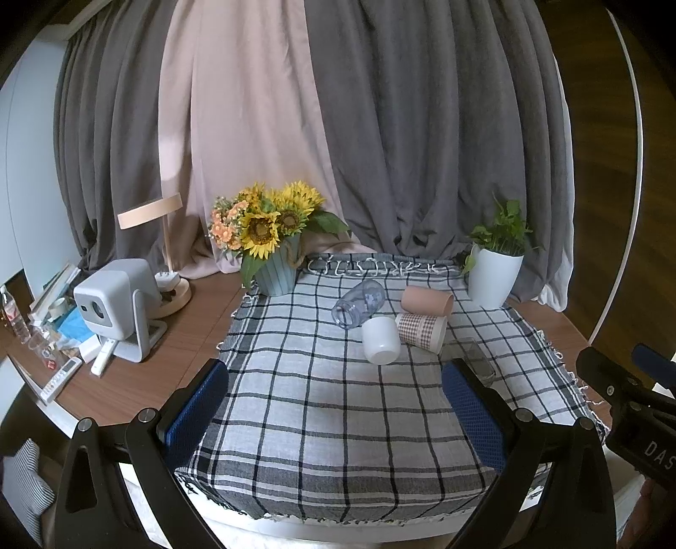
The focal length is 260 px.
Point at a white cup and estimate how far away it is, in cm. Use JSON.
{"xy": [380, 340], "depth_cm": 41.8}
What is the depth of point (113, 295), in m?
0.341
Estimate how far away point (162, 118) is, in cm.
49.2
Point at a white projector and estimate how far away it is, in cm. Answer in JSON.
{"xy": [114, 304], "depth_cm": 34.2}
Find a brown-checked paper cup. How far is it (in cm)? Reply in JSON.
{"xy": [421, 330], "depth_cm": 44.1}
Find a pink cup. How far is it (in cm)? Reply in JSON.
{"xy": [426, 300], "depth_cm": 51.7}
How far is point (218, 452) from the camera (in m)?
0.280
